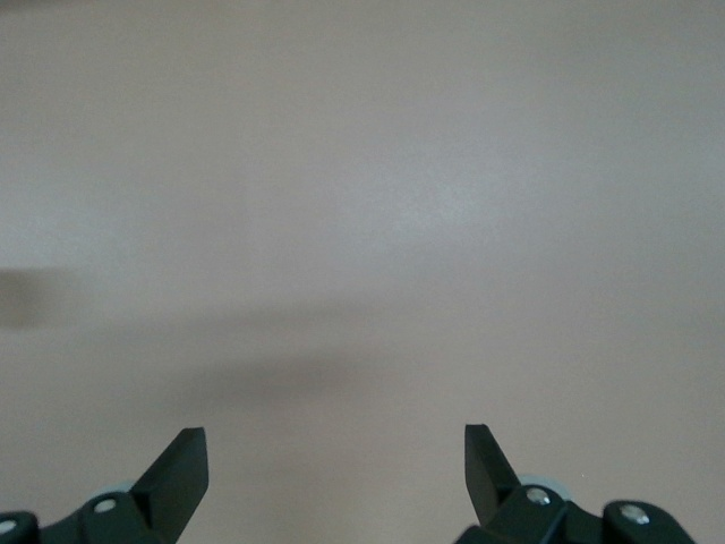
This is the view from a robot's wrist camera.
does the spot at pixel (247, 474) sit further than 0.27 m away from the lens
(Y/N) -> Y.
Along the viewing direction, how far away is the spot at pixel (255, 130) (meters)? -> 0.576
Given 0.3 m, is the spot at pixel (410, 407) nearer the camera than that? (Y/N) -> N.
